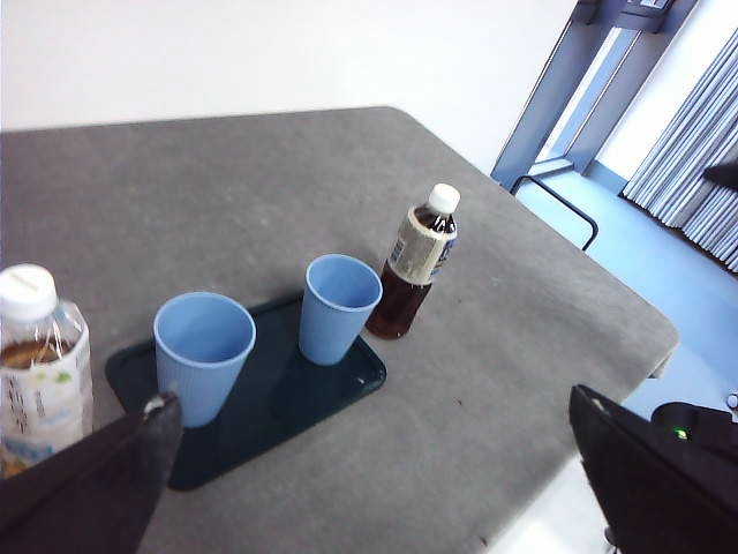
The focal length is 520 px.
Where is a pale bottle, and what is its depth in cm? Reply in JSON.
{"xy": [40, 368], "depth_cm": 31.6}
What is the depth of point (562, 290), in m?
0.90
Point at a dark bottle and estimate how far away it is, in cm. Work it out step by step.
Location: (418, 262)
Endpoints: (391, 250), (437, 272)
Span in pixels = √((437 − 391)² + (272 − 250)²) = 51 px
Physical span ≈ 5.7 cm
Depth = focal length × physical span ÷ span in pixels = 520 × 5.7 ÷ 51 = 58.1 cm
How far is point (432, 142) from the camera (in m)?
1.18
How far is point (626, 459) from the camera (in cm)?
9.7
